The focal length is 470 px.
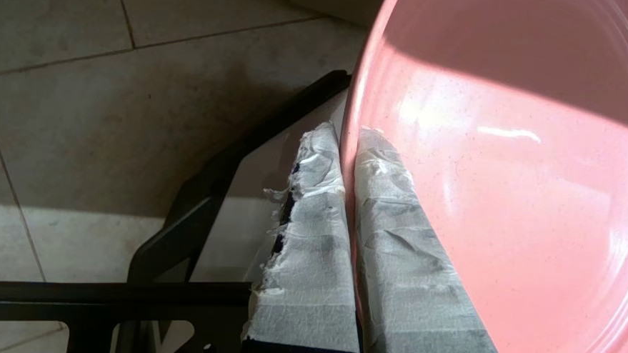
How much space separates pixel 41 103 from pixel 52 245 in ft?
0.58

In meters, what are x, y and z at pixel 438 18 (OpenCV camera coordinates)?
(0.040, -0.051, 0.149)

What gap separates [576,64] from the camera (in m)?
0.18

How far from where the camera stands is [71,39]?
55.5cm

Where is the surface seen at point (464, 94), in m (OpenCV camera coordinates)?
(0.053, -0.028, 0.162)

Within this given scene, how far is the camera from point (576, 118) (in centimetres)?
18.2

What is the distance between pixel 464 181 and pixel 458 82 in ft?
0.11

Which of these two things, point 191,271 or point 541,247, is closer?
point 541,247

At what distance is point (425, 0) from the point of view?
143 mm

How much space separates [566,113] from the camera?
181 mm

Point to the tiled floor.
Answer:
(27, 86)

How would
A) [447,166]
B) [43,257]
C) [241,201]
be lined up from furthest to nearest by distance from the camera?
[43,257] > [241,201] > [447,166]

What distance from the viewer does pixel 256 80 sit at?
66.1cm

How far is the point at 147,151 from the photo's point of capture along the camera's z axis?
0.61 meters

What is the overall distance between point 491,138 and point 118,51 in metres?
0.54

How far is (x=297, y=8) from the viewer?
666mm

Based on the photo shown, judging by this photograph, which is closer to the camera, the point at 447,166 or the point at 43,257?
the point at 447,166

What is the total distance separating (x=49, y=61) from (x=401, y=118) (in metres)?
0.54
